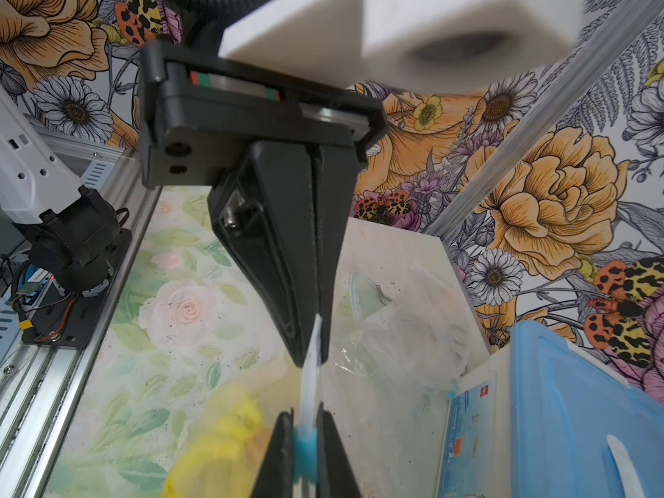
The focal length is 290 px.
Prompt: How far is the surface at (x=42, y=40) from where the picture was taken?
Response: It's about 43.7 cm away.

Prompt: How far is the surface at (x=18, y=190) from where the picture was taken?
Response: It's about 25.0 cm away.

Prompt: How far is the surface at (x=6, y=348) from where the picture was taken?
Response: It's about 30.7 cm away.

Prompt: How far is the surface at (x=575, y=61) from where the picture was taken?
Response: It's about 57.9 cm away.

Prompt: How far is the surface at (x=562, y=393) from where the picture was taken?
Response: It's about 38.1 cm away.

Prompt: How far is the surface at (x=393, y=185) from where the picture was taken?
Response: It's about 73.7 cm away.

